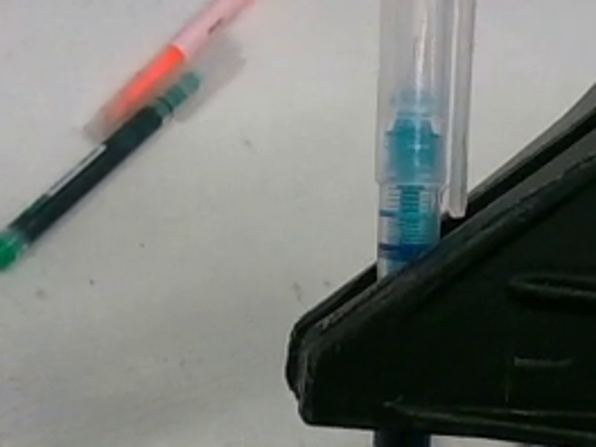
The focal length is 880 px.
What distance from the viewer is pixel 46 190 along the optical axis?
1.069 feet

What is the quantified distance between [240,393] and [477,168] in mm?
183

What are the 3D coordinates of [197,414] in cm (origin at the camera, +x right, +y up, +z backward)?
(-3.5, -6.7, -31.4)

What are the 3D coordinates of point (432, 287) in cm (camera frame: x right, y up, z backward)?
(1.9, -0.9, -12.6)

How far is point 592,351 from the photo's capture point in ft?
0.411

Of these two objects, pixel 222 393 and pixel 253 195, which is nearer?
pixel 222 393

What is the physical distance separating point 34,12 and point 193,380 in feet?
0.484

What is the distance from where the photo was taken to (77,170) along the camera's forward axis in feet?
1.075

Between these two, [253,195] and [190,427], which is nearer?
[190,427]

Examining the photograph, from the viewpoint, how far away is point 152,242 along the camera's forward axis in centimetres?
33.7

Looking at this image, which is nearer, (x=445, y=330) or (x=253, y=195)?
(x=445, y=330)

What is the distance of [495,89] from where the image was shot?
0.475 metres

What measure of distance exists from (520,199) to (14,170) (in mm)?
235

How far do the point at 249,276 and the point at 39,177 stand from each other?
0.081 meters

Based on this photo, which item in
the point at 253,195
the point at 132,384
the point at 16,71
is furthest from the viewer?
the point at 253,195

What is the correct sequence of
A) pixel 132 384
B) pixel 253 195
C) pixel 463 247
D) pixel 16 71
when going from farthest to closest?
pixel 253 195 → pixel 16 71 → pixel 132 384 → pixel 463 247

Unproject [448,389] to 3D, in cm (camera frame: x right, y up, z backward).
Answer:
(2.2, -2.5, -12.8)

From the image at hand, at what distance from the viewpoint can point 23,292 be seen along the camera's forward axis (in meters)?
0.306

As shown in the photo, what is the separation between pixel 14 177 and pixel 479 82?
9.77 inches

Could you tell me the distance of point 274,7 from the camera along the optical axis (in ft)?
1.369

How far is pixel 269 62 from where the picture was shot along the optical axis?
403mm

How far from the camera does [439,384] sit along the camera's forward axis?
128mm
